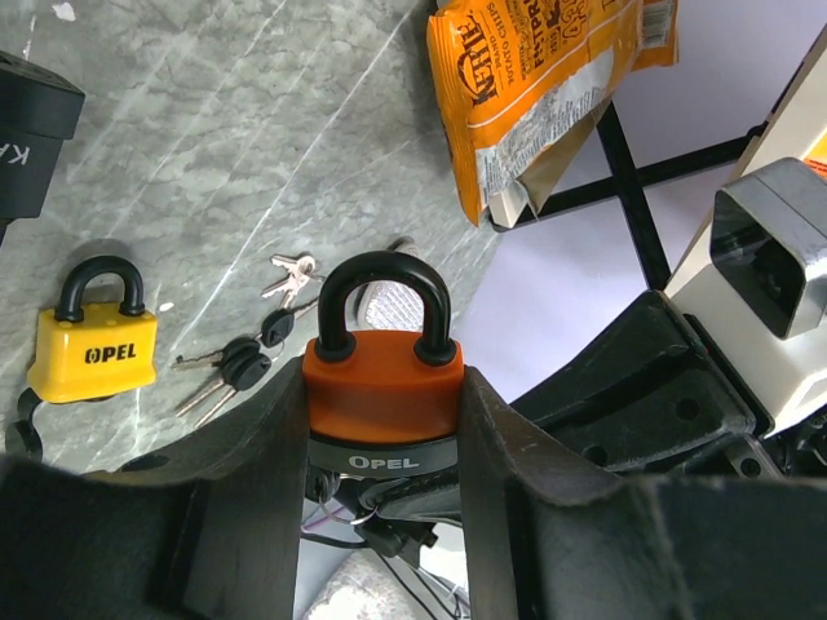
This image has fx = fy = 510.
Order the orange padlock at (383, 386) and the yellow padlock at (96, 348) by distance to the camera: which is closest?
Between the orange padlock at (383, 386) and the yellow padlock at (96, 348), the one that comes first in depth is the orange padlock.
Depth to the crinkled orange snack bag at (521, 67), please. (in centimetres)
The camera is separated from the crinkled orange snack bag at (521, 67) by 33.1cm.
Give your best guess for how wide the orange padlock at (383, 386) is. (in centimetres)
To fit around the orange padlock at (383, 386), the fingers should spread 4.1cm.
